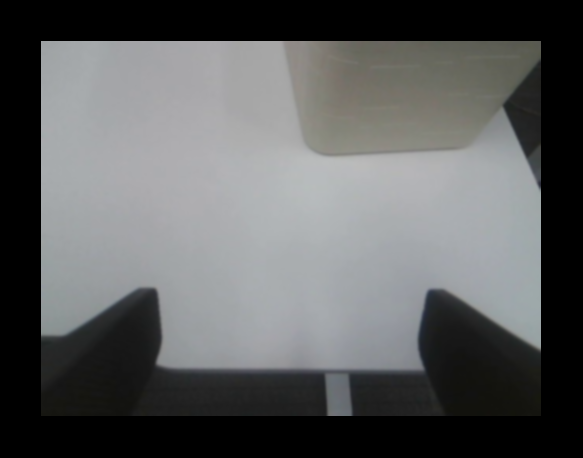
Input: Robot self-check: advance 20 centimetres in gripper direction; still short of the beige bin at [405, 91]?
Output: yes
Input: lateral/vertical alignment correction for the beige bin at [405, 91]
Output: 11 centimetres to the right / 5 centimetres up
